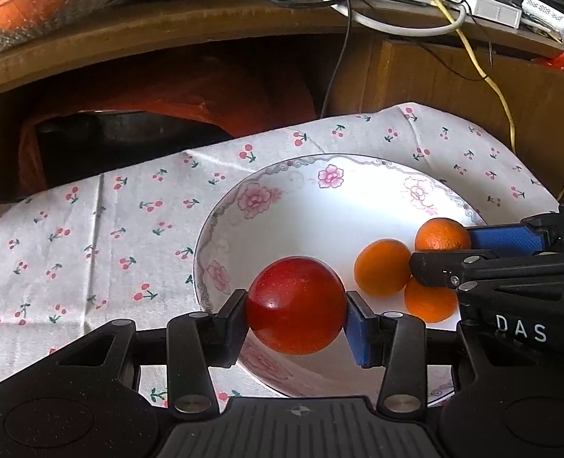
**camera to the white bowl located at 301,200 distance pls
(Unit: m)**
0.247

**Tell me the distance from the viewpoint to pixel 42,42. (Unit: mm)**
186

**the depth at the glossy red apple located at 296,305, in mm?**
126

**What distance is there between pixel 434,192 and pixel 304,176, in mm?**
94

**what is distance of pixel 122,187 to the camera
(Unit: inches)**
10.8

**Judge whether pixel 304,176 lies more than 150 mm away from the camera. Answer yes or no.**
Yes.

